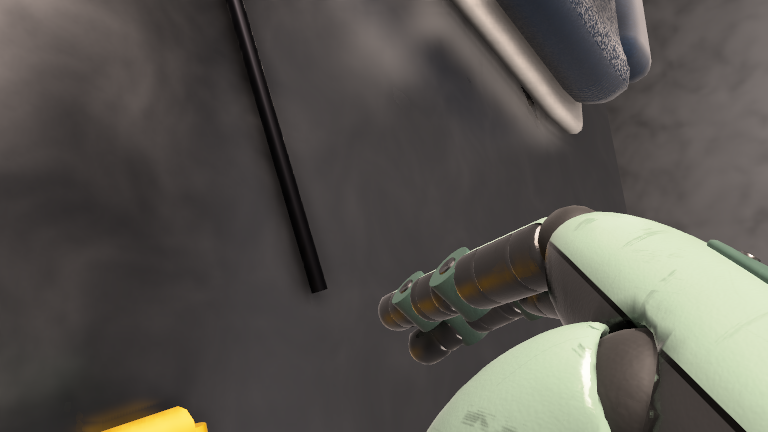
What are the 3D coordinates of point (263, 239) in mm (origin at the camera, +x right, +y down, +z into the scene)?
(-54, 11, 279)

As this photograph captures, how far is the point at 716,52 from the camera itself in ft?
3.411

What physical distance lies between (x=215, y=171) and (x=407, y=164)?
0.149 meters

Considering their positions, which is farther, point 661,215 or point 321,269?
point 661,215

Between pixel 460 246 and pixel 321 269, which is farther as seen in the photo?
pixel 460 246

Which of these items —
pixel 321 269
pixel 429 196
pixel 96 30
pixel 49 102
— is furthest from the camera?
pixel 429 196

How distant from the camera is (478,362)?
1.287ft

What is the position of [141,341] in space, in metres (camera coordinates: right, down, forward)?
(-0.087, 0.045, 0.222)

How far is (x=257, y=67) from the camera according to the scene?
0.967ft

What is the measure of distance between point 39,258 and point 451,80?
13.04 inches

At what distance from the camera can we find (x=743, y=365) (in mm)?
62

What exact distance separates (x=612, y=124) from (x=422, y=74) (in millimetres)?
799

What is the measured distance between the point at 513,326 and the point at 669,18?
0.896 metres

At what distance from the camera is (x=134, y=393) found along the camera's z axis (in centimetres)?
21.5

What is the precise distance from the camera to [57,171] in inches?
8.44

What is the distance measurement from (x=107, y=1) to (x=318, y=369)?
0.179 meters

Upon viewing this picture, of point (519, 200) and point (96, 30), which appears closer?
point (96, 30)

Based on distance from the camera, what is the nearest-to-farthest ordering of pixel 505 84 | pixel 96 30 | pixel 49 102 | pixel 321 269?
pixel 49 102, pixel 96 30, pixel 321 269, pixel 505 84

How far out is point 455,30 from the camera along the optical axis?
0.495 metres

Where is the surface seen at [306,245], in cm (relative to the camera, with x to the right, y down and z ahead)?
(-3.6, 1.4, 29.0)

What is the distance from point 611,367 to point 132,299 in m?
0.191

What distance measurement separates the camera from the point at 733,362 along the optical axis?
0.063 m

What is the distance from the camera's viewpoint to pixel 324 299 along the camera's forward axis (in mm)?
300
